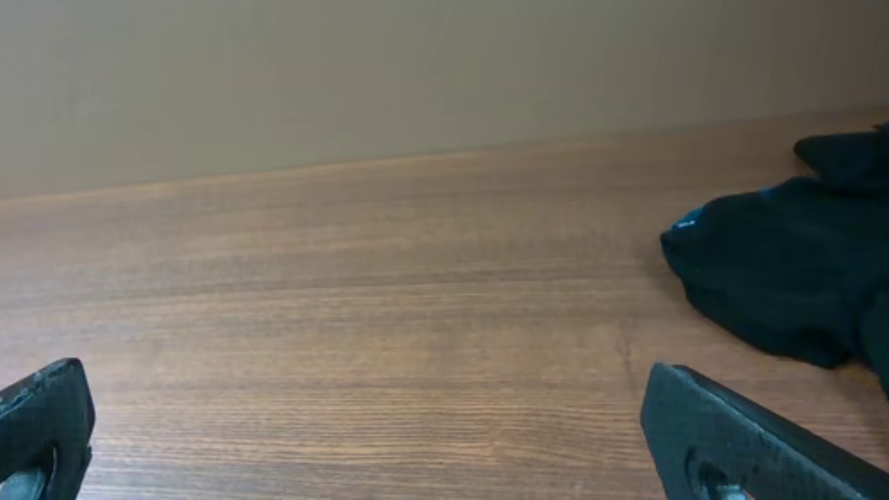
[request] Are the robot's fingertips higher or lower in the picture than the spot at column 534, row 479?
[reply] higher
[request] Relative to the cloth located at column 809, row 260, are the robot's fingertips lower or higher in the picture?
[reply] lower
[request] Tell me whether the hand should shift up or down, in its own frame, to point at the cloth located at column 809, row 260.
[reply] down
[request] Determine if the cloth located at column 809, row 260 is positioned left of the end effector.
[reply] no
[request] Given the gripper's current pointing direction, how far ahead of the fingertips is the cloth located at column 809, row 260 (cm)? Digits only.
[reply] 22.9
